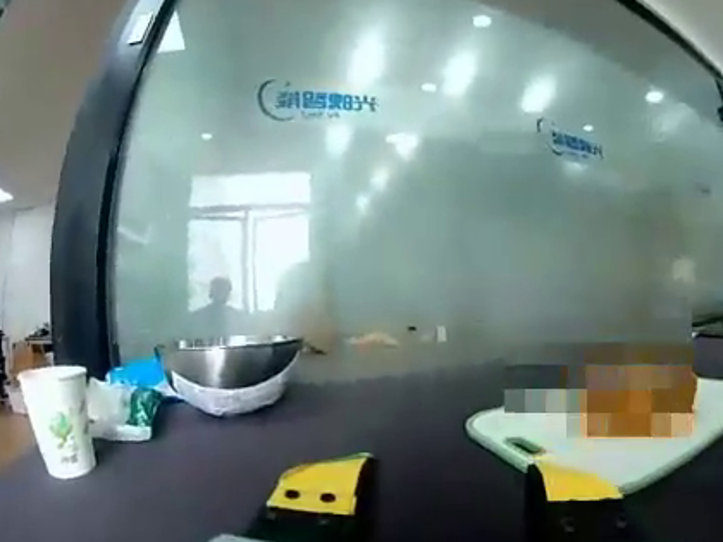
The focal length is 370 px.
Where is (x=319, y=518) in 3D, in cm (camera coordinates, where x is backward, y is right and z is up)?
(-7.1, -1.3, -5.7)

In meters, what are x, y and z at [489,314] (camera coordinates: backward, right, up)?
(-0.727, 0.268, -0.089)

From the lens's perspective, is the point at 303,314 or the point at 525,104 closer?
the point at 303,314

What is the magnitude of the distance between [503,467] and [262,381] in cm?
27.0

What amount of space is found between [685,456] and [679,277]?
3.813ft

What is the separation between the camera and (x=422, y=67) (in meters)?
0.749

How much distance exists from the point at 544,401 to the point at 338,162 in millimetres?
553

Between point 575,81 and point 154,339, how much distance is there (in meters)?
1.265

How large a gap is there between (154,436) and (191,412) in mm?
110

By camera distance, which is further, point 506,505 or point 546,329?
point 546,329

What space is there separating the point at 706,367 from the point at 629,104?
3.440 feet

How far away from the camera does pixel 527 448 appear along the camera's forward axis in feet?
0.743

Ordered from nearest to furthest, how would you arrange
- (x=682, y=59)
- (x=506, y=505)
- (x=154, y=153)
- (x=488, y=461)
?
(x=506, y=505)
(x=488, y=461)
(x=154, y=153)
(x=682, y=59)

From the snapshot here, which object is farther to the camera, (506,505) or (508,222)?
(508,222)

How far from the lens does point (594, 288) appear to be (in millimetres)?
800

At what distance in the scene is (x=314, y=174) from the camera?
677mm

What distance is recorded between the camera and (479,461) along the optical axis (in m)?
0.227

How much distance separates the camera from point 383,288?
687 mm

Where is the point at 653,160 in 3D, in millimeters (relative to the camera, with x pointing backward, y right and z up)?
(-920, 971, 423)

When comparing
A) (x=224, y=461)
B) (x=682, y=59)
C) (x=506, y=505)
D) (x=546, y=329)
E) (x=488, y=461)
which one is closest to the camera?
(x=506, y=505)

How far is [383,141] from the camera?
0.711m

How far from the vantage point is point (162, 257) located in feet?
1.992

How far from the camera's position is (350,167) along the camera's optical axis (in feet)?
2.274
